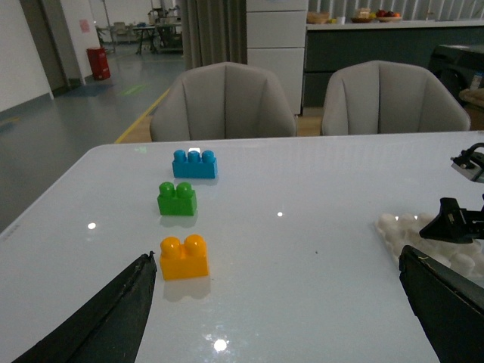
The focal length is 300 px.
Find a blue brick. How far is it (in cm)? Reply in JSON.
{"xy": [195, 166], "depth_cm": 66.3}
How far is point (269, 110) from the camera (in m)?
1.021
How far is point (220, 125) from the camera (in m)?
1.072
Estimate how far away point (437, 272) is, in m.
0.082
